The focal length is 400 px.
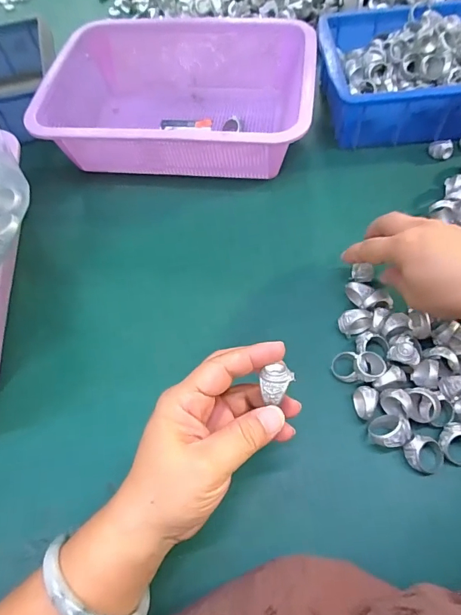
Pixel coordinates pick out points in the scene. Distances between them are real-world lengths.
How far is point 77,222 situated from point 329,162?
298 millimetres

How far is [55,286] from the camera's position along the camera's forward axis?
410 mm

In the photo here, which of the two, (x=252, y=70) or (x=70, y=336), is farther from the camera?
(x=252, y=70)

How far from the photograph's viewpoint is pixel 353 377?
332mm

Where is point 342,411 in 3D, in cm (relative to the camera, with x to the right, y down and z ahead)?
(9.2, 8.5, 33.1)

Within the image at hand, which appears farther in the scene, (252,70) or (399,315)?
(252,70)

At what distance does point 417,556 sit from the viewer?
28.4cm

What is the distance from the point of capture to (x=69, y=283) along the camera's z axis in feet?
1.354

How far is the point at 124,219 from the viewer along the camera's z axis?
453 millimetres

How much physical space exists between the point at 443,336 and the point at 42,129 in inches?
17.10

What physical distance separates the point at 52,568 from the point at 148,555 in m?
0.054

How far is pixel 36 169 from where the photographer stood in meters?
0.501

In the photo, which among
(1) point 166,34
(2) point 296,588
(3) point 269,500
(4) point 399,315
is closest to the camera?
(2) point 296,588

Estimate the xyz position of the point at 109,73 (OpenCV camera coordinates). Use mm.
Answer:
(-162, -314, 541)

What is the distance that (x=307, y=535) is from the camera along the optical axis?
301 millimetres

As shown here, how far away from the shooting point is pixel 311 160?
477mm

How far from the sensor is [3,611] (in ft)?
0.727

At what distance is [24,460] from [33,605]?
0.130 m

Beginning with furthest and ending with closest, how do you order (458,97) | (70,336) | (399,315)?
(458,97) > (70,336) > (399,315)

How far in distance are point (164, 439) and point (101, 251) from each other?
26.5 centimetres

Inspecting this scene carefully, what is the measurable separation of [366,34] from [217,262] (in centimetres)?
36.7

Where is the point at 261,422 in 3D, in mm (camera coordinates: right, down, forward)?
(18, 66, 233)

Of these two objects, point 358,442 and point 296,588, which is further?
point 358,442
